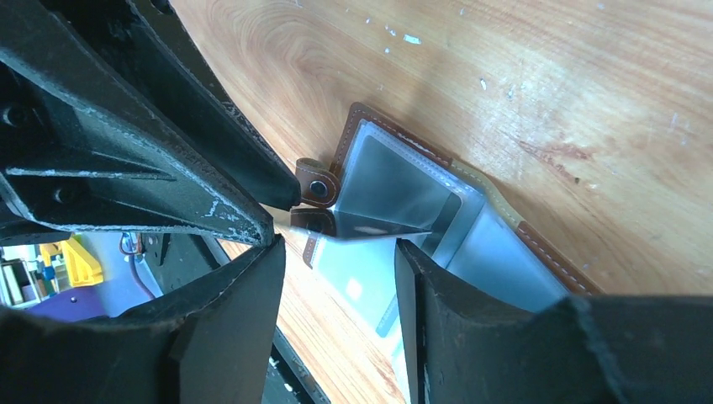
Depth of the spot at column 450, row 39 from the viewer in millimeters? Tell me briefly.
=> The camera is 140 mm from the spot at column 450, row 39.
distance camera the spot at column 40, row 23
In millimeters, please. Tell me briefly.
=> That's 88 mm.
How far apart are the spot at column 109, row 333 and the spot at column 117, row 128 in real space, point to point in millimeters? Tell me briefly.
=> approx 73 mm
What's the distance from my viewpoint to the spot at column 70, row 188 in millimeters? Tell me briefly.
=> Around 123 mm.
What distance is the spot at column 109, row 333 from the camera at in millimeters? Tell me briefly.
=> About 44 mm from the camera.
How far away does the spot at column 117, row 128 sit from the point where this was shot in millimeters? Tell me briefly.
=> About 97 mm from the camera.
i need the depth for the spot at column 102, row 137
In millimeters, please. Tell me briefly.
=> Roughly 107 mm.
